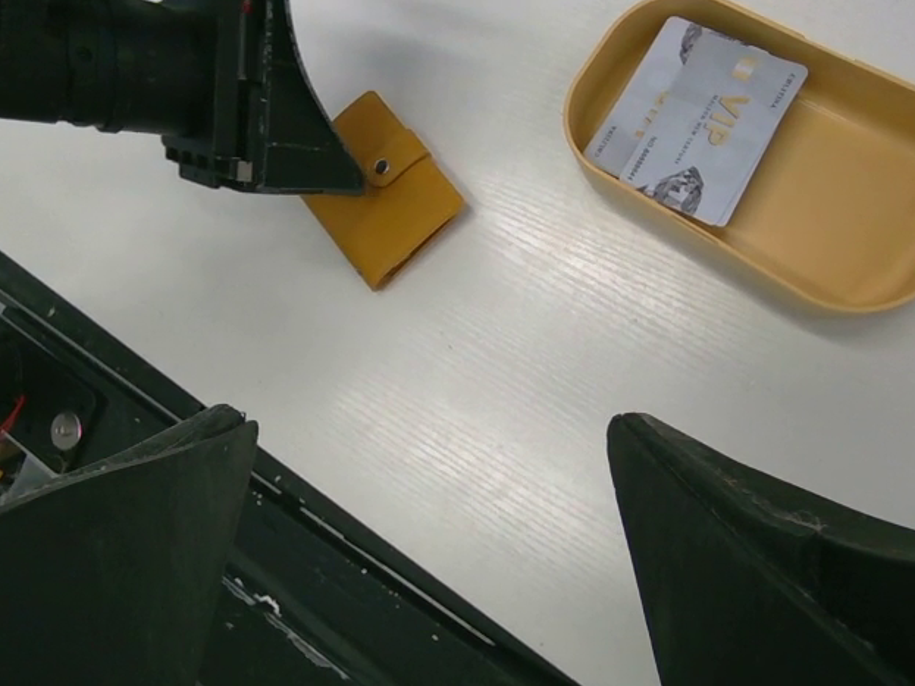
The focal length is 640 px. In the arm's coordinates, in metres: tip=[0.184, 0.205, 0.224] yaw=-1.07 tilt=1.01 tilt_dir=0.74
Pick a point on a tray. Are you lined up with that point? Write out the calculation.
Tray: at (873, 193)
Going straight down, the gripper lands at: (570, 411)
Gap right in the image ≈ 0.151 m
Gap up in the image ≈ 0.109 m
Image right, in the arm's axes = (cos(yaw), sin(yaw)) = (cos(-1.07), sin(-1.07)) = (0.480, -0.877)
Image up, in the arm's axes = (-sin(yaw), cos(yaw)) = (0.877, 0.480)
Move = gap right × image right + gap up × image up = 0.151 × (0.480, -0.877) + 0.109 × (0.877, 0.480) = (0.168, -0.080) m
New position = tip + move = (0.184, 0.205) + (0.168, -0.080) = (0.352, 0.125) m
Length of the move = √(0.168² + (-0.080)²) = 0.186 m
Lined up (within 0.02 m)? 0.186 ≥ 0.02, so no
